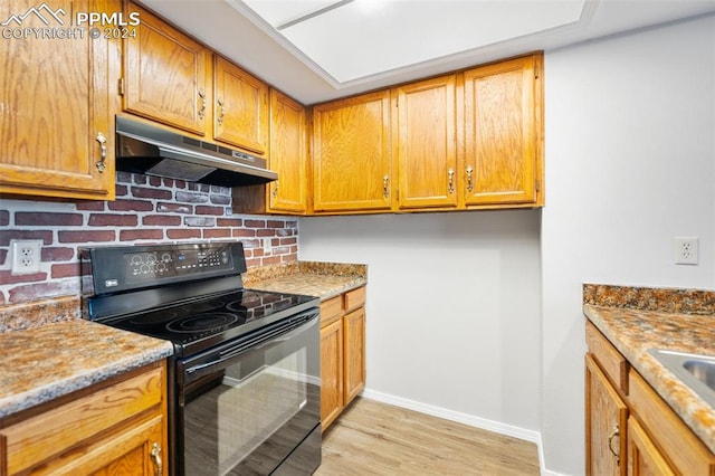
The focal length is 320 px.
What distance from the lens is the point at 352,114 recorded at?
220cm

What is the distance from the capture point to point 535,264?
6.42ft

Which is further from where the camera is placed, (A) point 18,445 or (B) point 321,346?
(B) point 321,346

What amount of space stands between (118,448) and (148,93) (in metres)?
1.28

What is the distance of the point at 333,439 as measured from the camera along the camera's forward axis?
197 cm

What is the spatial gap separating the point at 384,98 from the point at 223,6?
1.06 meters

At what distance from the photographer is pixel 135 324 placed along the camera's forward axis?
1.25m

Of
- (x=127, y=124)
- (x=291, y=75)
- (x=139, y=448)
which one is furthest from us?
(x=291, y=75)

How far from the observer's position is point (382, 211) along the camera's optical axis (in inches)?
82.7

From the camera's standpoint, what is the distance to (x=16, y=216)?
3.81ft

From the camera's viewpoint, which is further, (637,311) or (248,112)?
(248,112)

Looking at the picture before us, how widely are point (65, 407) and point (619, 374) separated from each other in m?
1.63

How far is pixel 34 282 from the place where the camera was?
1.20 metres

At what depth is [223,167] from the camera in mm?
1508

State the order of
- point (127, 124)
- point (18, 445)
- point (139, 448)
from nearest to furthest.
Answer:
point (18, 445)
point (139, 448)
point (127, 124)

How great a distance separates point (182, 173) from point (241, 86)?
604 millimetres

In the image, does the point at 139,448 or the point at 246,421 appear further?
the point at 246,421

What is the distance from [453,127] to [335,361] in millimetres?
1593

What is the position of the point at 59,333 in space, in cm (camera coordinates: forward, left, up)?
(110, 102, -33)

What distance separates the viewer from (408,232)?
232 centimetres

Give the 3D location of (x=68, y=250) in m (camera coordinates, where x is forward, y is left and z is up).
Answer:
(1.29, 1.17, -0.05)

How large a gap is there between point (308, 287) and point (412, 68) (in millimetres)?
1443

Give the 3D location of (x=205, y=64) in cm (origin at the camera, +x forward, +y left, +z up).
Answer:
(158, 75, 86)
